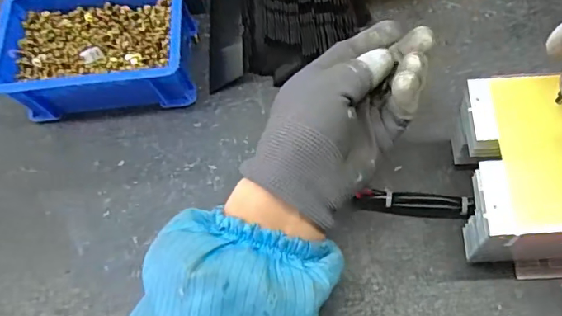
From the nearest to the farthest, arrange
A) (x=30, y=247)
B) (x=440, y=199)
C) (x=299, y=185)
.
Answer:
(x=299, y=185)
(x=440, y=199)
(x=30, y=247)

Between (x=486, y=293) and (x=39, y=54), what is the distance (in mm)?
401

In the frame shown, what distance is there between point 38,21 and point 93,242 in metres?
0.20

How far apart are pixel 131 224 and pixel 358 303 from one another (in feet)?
0.60

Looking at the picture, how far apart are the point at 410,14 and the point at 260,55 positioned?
0.475ft

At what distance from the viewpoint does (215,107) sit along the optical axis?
428 millimetres

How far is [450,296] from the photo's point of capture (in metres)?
0.33

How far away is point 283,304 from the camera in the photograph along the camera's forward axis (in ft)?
0.83

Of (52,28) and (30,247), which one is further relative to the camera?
(52,28)

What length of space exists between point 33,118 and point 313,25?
0.25 metres

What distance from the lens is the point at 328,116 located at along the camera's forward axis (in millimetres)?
279

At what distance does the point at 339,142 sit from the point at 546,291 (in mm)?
191

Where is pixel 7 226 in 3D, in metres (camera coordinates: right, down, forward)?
(-0.201, 0.051, 0.405)

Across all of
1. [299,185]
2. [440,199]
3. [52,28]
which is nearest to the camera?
[299,185]

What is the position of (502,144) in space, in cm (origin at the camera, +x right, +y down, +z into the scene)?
(13.6, -0.8, 27.7)

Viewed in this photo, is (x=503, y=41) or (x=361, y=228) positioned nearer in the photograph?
(x=361, y=228)

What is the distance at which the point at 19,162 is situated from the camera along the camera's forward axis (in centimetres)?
43.4

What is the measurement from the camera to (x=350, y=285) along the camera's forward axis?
1.143 feet

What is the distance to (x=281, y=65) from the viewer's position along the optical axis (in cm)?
42.1

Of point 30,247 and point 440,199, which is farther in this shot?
point 30,247

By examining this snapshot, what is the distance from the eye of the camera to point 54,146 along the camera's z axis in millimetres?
436

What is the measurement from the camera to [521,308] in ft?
1.05

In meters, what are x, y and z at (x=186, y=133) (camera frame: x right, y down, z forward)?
(-0.073, -0.021, 0.419)
